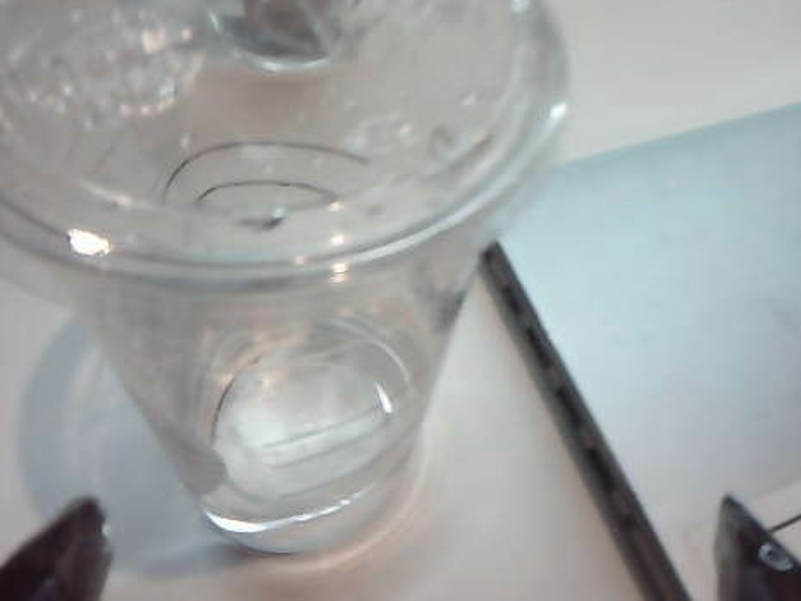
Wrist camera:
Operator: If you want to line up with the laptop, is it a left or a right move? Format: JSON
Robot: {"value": "right"}
